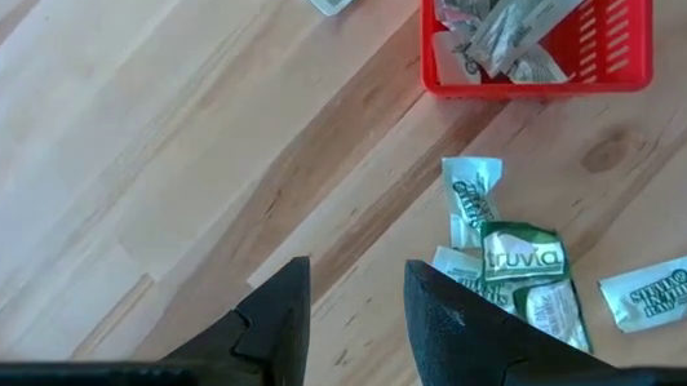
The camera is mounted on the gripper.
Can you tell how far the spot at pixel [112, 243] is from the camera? about 29.1 centimeters
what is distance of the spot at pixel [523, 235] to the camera about 26.5 centimeters
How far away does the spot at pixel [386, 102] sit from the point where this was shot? about 28.6 centimeters
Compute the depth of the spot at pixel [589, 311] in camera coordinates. about 26.3 centimeters
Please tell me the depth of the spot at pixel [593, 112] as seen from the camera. about 27.6 centimeters
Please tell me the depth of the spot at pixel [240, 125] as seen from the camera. about 29.2 centimeters
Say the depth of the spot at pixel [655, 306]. about 25.6 centimeters
